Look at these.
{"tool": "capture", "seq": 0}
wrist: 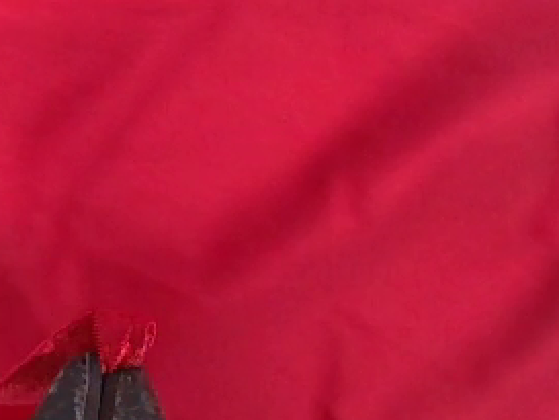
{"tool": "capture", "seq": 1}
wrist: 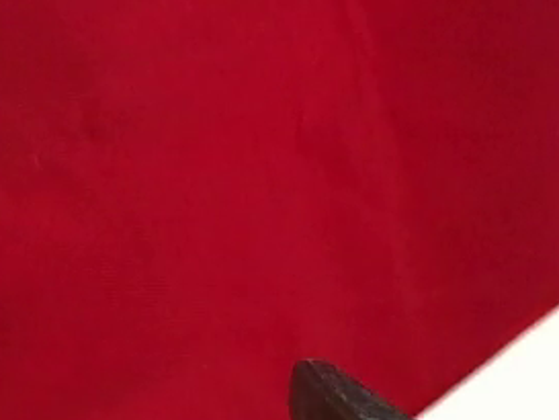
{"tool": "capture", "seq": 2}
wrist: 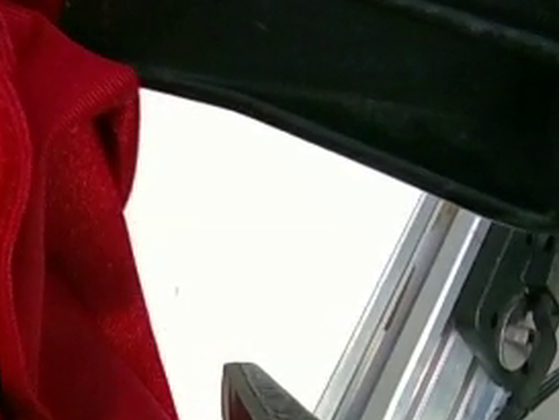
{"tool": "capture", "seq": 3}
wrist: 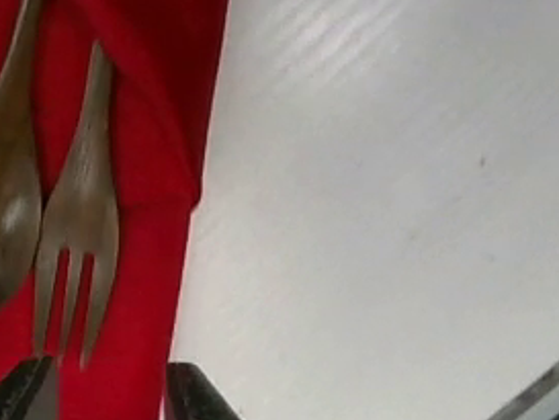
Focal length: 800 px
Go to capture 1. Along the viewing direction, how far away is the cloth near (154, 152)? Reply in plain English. The range from the camera to the cloth near (154, 152) is 224 millimeters.
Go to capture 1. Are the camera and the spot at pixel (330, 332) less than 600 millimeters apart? Yes.
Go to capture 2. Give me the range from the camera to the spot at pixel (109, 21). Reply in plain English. The photo places the spot at pixel (109, 21) at a depth of 121 millimeters.
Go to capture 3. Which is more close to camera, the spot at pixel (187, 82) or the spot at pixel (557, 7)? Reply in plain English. Comparing how far the spot at pixel (187, 82) and the spot at pixel (557, 7) are from the camera, the nearer is the spot at pixel (187, 82).
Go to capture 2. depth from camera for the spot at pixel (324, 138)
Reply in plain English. The camera is separated from the spot at pixel (324, 138) by 121 millimeters.
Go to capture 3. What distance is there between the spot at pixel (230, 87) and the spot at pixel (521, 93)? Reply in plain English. The distance of the spot at pixel (230, 87) from the spot at pixel (521, 93) is about 87 millimeters.
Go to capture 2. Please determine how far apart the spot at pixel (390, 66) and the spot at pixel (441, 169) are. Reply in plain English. distance from the spot at pixel (390, 66) to the spot at pixel (441, 169) is roughly 16 millimeters
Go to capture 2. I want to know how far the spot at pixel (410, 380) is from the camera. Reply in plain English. The distance between the lens and the spot at pixel (410, 380) is 309 millimeters.
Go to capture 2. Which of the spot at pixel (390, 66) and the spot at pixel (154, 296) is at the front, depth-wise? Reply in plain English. Of the spot at pixel (390, 66) and the spot at pixel (154, 296), the shallower in depth is the spot at pixel (390, 66).
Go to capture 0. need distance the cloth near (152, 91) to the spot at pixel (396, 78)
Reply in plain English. distance from the cloth near (152, 91) to the spot at pixel (396, 78) is roughly 86 millimeters
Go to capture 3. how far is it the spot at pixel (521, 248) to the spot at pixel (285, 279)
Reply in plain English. The estimated distance from the spot at pixel (285, 279) to the spot at pixel (521, 248) is 76 millimeters.
